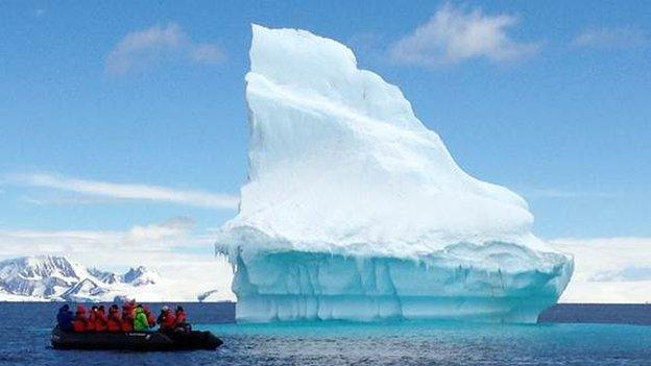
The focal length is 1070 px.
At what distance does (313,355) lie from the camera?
3559cm

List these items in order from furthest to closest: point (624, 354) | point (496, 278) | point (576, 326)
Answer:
1. point (576, 326)
2. point (496, 278)
3. point (624, 354)

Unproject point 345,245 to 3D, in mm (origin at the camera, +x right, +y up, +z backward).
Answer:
(929, -2858, -48656)

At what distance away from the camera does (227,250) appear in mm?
49719

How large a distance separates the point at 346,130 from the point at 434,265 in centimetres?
829

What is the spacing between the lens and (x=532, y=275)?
1971 inches

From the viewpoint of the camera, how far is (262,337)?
147 ft

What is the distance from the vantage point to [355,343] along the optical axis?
41094mm

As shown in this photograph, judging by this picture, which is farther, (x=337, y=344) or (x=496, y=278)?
(x=496, y=278)

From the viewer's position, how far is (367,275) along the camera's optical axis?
49781 millimetres

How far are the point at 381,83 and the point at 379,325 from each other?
13485mm

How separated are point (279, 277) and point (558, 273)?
13454mm

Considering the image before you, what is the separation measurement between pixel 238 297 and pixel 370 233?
26.1ft

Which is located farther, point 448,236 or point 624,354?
point 448,236

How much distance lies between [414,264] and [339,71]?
13.1m

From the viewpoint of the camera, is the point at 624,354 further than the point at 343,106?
No

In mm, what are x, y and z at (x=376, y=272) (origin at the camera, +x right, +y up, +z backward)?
(2363, -4191, -49781)

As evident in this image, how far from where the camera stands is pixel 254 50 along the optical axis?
56969 millimetres

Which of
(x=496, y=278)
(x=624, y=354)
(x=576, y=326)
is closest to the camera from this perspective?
(x=624, y=354)

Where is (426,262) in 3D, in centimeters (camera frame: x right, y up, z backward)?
(465, -366, -4925)

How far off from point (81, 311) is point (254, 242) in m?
12.2

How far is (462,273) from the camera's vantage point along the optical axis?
4975 centimetres

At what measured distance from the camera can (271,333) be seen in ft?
155
